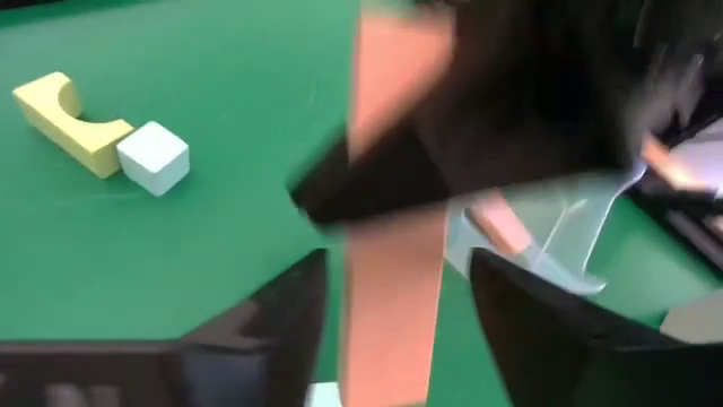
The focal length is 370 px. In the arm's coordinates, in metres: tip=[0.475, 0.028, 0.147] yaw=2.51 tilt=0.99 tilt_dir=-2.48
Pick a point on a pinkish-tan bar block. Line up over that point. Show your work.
Pinkish-tan bar block: pixel (389, 305)
Spot straight below the gripper: (392, 275)
Error right in the image ≈ 0.003 m
Error up in the image ≈ -0.007 m
Image right, in the arm's axes = (cos(yaw), sin(yaw)) = (cos(2.51), sin(2.51)) = (-0.807, 0.590)
Image up, in the arm's axes = (-sin(yaw), cos(yaw)) = (-0.590, -0.807)
Move = error right × image right + error up × image up = 0.003 × (-0.807, 0.590) + (-0.007) × (-0.590, -0.807) = (0.002, 0.007) m
New position = tip + move = (0.475, 0.028) + (0.002, 0.007) = (0.477, 0.035) m
Length of the move = √(0.002² + 0.007²) = 0.007 m
Lined up before moving (within 0.02 m)? 0.007 < 0.02, so yes
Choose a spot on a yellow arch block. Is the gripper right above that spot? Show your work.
Yellow arch block: pixel (68, 119)
Spot straight below the gripper: (392, 275)
Error right in the image ≈ -0.152 m
Error up in the image ≈ 0.114 m
Image right, in the arm's axes = (cos(yaw), sin(yaw)) = (cos(2.51), sin(2.51)) = (-0.807, 0.590)
Image up, in the arm's axes = (-sin(yaw), cos(yaw)) = (-0.590, -0.807)
Move = error right × image right + error up × image up = -0.152 × (-0.807, 0.590) + 0.114 × (-0.590, -0.807) = (0.055, -0.182) m
New position = tip + move = (0.475, 0.028) + (0.055, -0.182) = (0.530, -0.154) m
Length of the move = √(0.055² + (-0.182)²) = 0.190 m
Lined up (within 0.02 m)? 0.190 ≥ 0.02, so no
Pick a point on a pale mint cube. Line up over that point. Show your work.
Pale mint cube: pixel (153, 158)
Spot straight below the gripper: (392, 275)
Error right in the image ≈ -0.103 m
Error up in the image ≈ 0.100 m
Image right, in the arm's axes = (cos(yaw), sin(yaw)) = (cos(2.51), sin(2.51)) = (-0.807, 0.590)
Image up, in the arm's axes = (-sin(yaw), cos(yaw)) = (-0.590, -0.807)
Move = error right × image right + error up × image up = -0.103 × (-0.807, 0.590) + 0.100 × (-0.590, -0.807) = (0.024, -0.141) m
New position = tip + move = (0.475, 0.028) + (0.024, -0.141) = (0.499, -0.113) m
Length of the move = √(0.024² + (-0.141)²) = 0.143 m
Lined up before moving (within 0.02 m)? 0.143 ≥ 0.02, so no
